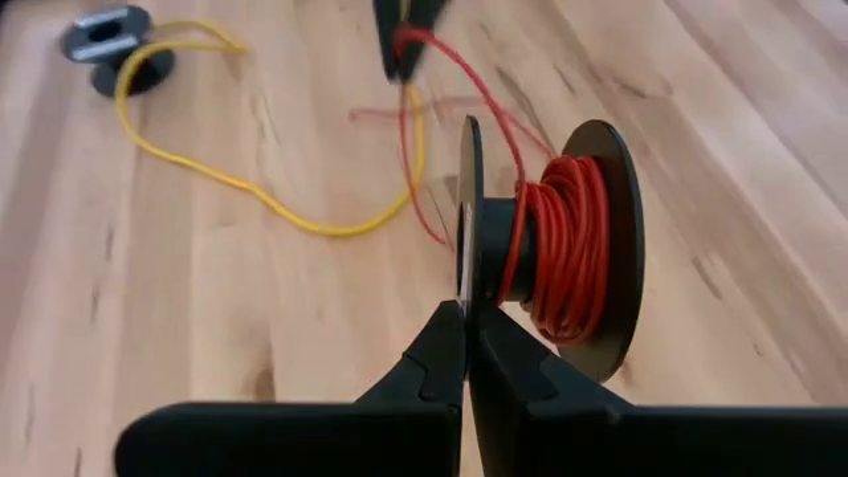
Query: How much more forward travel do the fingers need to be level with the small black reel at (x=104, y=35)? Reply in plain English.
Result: To be level with the small black reel at (x=104, y=35), the gripper must still advance 267 mm.
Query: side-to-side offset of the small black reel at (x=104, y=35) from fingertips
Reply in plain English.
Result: Taken left-right from the claw, the small black reel at (x=104, y=35) is located 262 mm to the left.
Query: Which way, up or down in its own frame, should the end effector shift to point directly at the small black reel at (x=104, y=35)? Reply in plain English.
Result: For pointing at the small black reel at (x=104, y=35), the required vertical shift in the end effector's frame is up.
